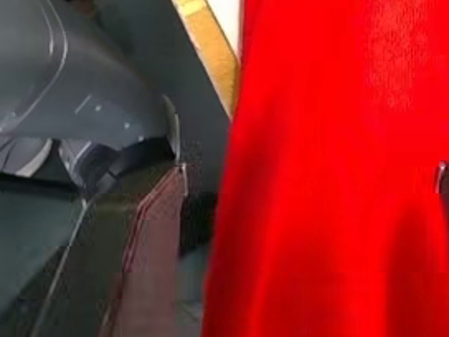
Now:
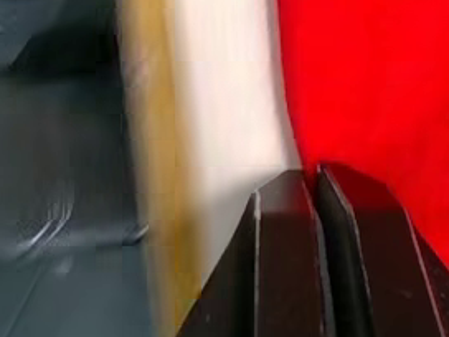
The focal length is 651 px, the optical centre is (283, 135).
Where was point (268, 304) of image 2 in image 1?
on the gripper
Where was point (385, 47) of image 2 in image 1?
out of view
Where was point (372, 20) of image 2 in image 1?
out of view
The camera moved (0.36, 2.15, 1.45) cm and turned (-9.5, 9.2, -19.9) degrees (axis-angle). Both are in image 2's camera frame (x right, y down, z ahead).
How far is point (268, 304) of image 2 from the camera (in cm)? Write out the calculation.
Match in image 1: it moves with the camera, so can't triangulate
Estimated depth: about 6.4 cm
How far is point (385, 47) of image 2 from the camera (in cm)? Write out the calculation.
Match in image 1: out of view, so can't triangulate
Estimated depth: about 10.2 cm
